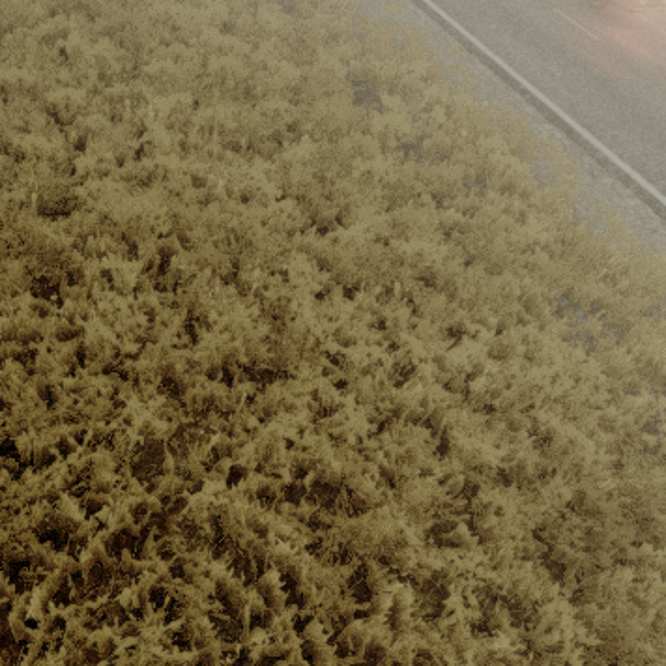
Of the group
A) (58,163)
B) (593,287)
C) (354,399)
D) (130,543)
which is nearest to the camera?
(130,543)

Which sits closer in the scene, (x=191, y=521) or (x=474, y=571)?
(x=191, y=521)

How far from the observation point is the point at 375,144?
8.28 metres

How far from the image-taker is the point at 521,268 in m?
7.56

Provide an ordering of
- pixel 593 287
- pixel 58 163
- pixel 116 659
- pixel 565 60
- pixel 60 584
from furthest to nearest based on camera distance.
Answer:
pixel 565 60
pixel 593 287
pixel 58 163
pixel 60 584
pixel 116 659

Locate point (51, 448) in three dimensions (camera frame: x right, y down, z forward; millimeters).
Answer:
(-2227, 894, 4623)

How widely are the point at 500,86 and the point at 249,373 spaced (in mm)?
8362

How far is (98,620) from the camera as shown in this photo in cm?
423

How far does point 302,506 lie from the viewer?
16.7ft

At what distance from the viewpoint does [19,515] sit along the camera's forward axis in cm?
390

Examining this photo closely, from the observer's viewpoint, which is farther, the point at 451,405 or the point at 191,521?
the point at 451,405

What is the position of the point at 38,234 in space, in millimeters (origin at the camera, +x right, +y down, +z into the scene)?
(-2830, -941, 5383)

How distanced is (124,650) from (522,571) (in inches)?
123

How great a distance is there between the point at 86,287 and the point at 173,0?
19.0 ft

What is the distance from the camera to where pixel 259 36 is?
9.82 metres

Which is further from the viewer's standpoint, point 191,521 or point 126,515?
point 191,521

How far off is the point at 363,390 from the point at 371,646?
6.61 ft

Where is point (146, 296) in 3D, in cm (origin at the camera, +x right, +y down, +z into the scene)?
(-182, -36, 564)

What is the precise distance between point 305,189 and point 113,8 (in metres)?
4.36

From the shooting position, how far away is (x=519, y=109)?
35.7ft

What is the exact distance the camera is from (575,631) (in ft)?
16.0

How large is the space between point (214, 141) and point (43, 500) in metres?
4.86

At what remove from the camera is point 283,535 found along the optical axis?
480 cm
